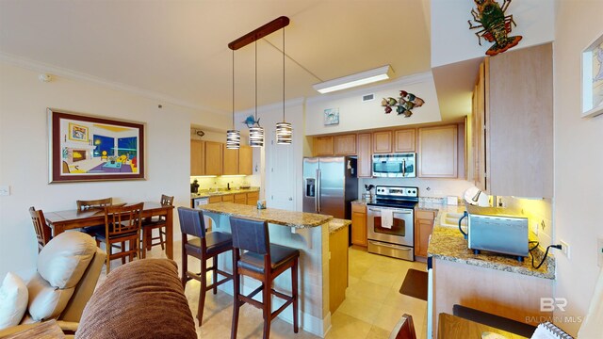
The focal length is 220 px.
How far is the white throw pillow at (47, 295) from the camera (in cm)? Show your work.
Opposite edges: (36, 273), (36, 321)
Actual size ≈ 30.0 cm
Apparent size = 321 − 273 = 48 px
Distance from the camera = focal length × actual size ÷ apparent size = 220 × 30.0 ÷ 48 = 137.5 cm
